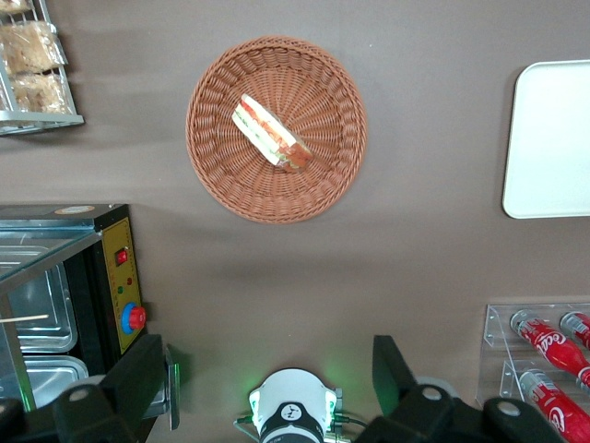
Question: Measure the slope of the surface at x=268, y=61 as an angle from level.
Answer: 54°

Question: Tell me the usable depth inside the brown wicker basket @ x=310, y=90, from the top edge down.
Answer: 0.042m

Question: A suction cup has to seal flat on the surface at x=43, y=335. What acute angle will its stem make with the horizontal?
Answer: 73°

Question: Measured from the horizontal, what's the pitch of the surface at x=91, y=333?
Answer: 11°

